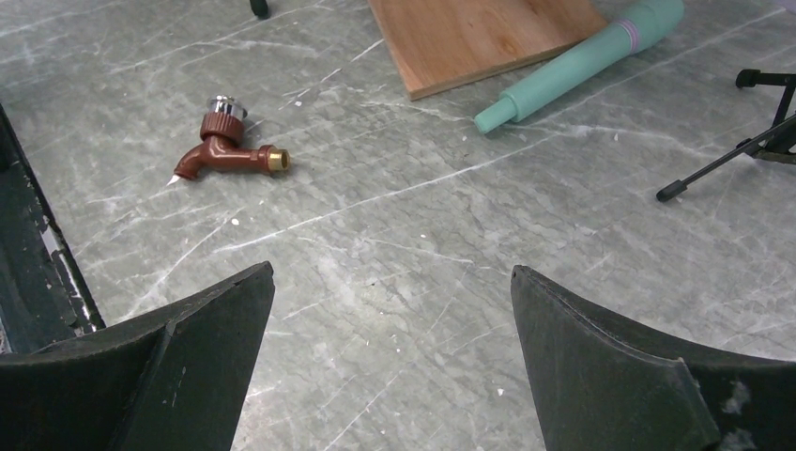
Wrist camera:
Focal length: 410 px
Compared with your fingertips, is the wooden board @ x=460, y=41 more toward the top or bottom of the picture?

The wooden board @ x=460, y=41 is closer to the top edge than the fingertips.

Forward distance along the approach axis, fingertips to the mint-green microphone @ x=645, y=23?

Moving straight along its axis, the tool tip reaches the level of the mint-green microphone @ x=645, y=23 after 311 mm.

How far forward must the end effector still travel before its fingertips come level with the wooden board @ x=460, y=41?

The fingertips would come level with the wooden board @ x=460, y=41 after a forward move of 340 mm.

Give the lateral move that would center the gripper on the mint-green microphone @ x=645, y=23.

Measured sideways from the fingers, the position of the mint-green microphone @ x=645, y=23 is 232 mm right.

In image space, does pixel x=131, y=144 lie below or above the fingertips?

Pixel x=131, y=144 appears above the fingertips in the shot.

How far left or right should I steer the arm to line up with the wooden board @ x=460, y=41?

For the fingers to line up with the wooden board @ x=460, y=41, the hand should shift 62 mm right.

